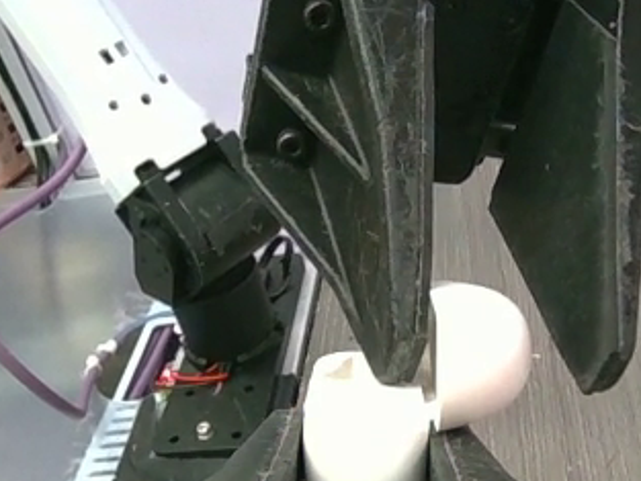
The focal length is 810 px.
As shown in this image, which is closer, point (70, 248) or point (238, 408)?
point (238, 408)

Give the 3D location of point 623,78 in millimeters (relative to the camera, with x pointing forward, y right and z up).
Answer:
(155, 58, 31)

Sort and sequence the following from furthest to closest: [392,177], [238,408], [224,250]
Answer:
[238,408]
[224,250]
[392,177]

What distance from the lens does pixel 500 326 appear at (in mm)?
128

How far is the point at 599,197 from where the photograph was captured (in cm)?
15.5

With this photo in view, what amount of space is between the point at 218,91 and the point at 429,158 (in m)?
0.67

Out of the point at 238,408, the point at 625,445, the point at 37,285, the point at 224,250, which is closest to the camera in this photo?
the point at 625,445

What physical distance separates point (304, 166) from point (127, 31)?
31.4 centimetres

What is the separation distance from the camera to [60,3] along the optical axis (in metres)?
0.44

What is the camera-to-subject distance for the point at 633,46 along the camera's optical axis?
15.6cm

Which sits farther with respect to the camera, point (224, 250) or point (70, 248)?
point (70, 248)

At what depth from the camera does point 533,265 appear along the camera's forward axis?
0.18 m

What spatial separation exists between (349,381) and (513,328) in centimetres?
2.8

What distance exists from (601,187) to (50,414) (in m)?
0.47

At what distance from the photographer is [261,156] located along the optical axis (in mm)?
187

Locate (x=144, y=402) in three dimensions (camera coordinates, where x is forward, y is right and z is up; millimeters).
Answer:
(521, -114, -105)

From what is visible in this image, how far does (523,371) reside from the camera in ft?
0.42

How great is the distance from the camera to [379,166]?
0.459ft

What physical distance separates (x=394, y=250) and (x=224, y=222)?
33.1 centimetres

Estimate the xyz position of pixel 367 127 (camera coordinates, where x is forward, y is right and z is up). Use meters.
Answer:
(0.148, 0.009, 0.020)

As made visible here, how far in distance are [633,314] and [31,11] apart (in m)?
0.39

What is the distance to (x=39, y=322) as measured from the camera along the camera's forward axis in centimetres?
64.5
